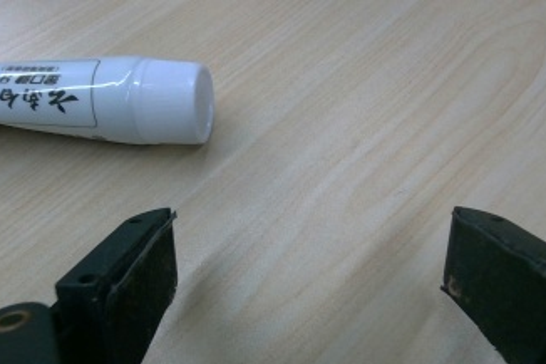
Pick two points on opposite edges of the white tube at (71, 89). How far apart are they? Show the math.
Actual size ~ 2.3 cm
Opposite edges: (71, 61), (71, 135)
Size in the image = 135 - 61 = 74 px
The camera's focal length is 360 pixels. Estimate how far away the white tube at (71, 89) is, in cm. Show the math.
Distance from the camera = focal length * actual size / size in the image = 360 * 2.3 / 74 = 11.2 cm
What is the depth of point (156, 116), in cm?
11.4
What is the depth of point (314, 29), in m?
0.157
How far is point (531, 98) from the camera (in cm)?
13.8
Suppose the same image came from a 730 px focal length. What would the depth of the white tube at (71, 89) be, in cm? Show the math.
Distance from the camera = focal length * actual size / size in the image = 730 * 2.3 / 74 = 22.7 cm
